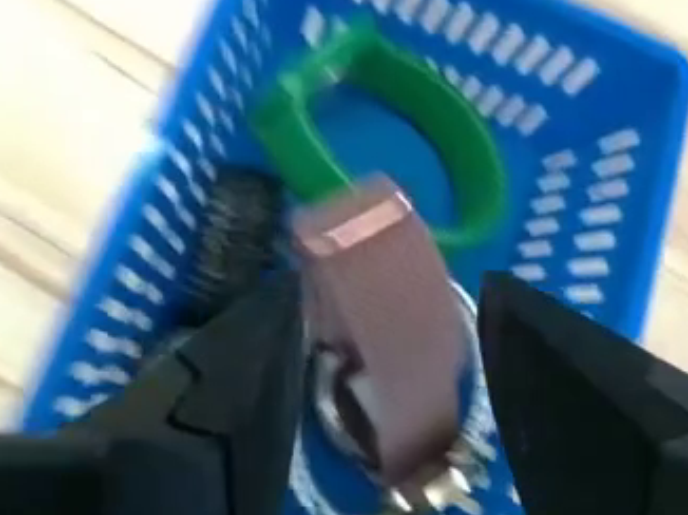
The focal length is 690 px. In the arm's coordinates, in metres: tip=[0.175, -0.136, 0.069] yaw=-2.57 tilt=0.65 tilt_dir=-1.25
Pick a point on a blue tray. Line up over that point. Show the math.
Blue tray: at (577, 85)
Where the gripper would land: (363, 311)
Gap right in the picture ≈ 0.066 m
Gap up in the picture ≈ 0.063 m
Picture right, in the arm's axes = (cos(yaw), sin(yaw)) = (cos(-2.57), sin(-2.57)) = (-0.841, -0.541)
Picture up, in the arm's axes = (-sin(yaw), cos(yaw)) = (0.541, -0.841)
Move = gap right × picture right + gap up × picture up = 0.066 × (-0.841, -0.541) + 0.063 × (0.541, -0.841) = (-0.021, -0.089) m
New position = tip + move = (0.175, -0.136) + (-0.021, -0.089) = (0.154, -0.225) m
Length of the move = √((-0.021)² + (-0.089)²) = 0.091 m
Lined up already (within 0.02 m)? 0.091 ≥ 0.02, so no
